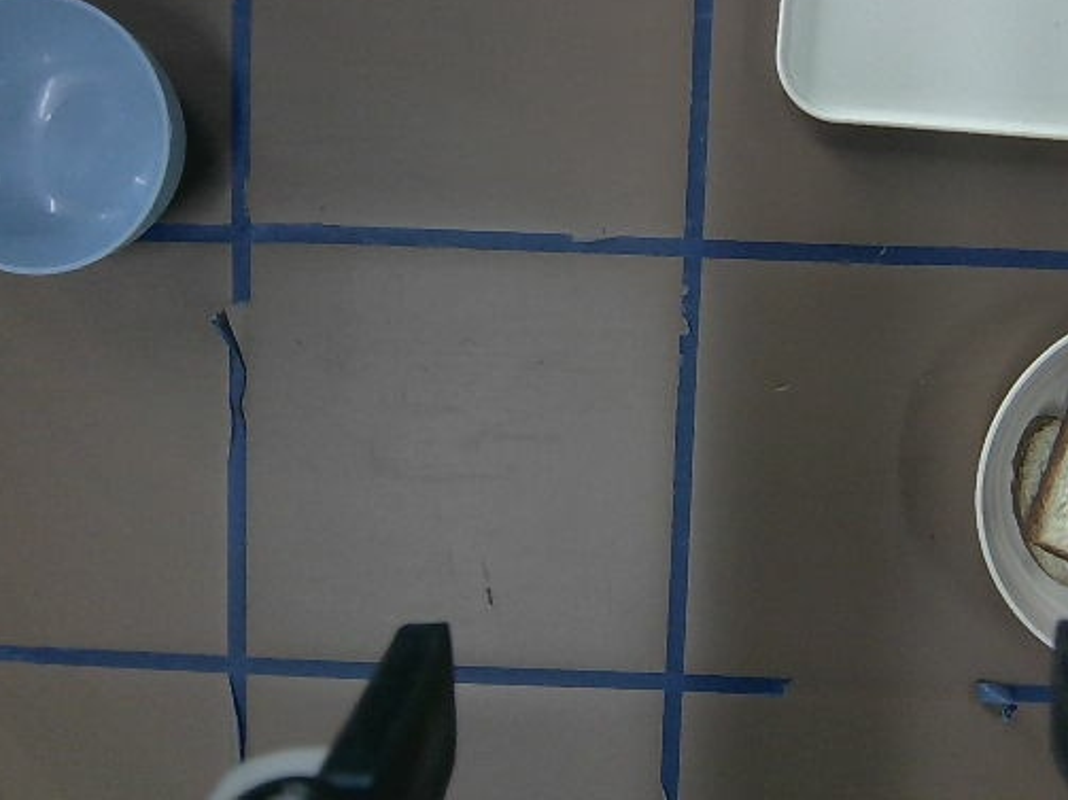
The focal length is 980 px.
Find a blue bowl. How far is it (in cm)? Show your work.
Position in the image: (83, 132)
Edges: (83, 3), (83, 266)
Apparent size = 266 - 3 = 263 px
Actual size ≈ 12.7 cm
Distance from the camera = focal length · actual size / apparent size = 980 · 12.7 / 263 = 47.3 cm
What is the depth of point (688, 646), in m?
0.538
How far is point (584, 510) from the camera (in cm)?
53.3
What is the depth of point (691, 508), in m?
0.533
